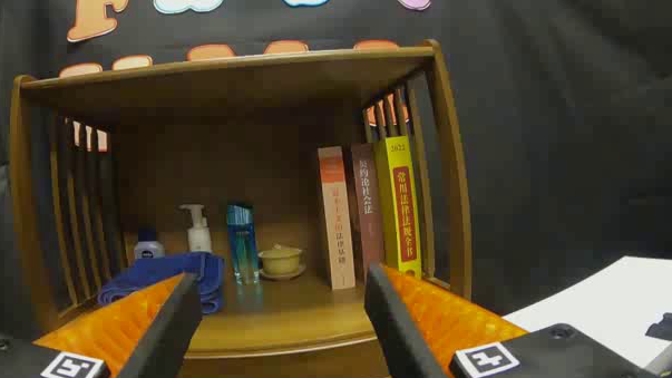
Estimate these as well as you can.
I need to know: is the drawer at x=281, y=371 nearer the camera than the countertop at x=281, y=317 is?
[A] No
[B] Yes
B
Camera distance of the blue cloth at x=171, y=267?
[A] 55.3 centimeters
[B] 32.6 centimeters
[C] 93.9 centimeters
A
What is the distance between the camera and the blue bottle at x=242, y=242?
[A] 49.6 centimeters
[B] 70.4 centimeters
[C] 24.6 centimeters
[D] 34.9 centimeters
B
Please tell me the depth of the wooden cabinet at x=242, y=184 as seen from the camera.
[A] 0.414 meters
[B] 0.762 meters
B
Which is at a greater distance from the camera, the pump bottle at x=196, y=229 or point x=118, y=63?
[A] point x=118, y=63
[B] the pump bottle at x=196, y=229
A
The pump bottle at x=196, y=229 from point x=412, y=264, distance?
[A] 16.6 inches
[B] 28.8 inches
A
